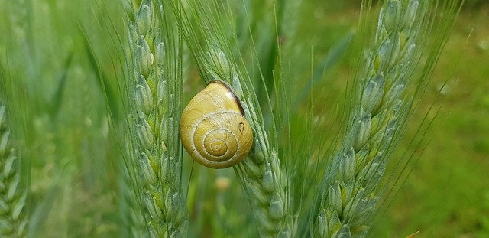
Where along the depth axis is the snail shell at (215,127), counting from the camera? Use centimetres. 18.9 cm or so.
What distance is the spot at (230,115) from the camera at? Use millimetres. I'd estimate 185 mm.
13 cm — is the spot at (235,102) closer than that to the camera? No.
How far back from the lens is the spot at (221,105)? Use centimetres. About 18.5 cm.
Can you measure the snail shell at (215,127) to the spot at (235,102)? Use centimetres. About 1.0 cm.
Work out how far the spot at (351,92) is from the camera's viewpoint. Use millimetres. The depth is 171 mm.
